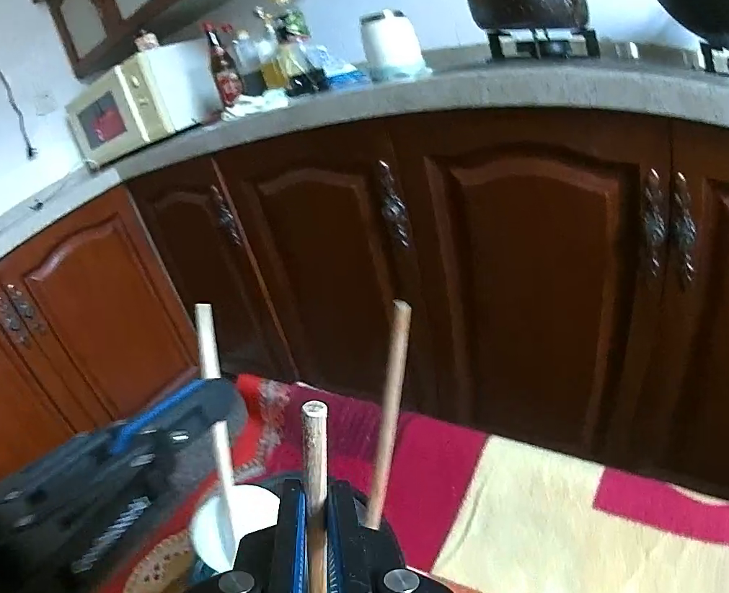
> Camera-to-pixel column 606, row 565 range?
That's 23.1 cm.
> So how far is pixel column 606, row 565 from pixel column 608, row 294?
My estimate is 44.2 cm.
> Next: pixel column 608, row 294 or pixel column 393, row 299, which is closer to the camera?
It's pixel column 608, row 294.
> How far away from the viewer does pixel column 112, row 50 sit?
The depth is 119.2 cm.
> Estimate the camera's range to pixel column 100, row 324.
That's 102.7 cm.
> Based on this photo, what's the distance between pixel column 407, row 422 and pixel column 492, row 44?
Best guess: 72.3 cm.
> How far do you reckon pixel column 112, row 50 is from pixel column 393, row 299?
About 130.4 cm apart.
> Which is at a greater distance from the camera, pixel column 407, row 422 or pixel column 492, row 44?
Farther: pixel column 492, row 44
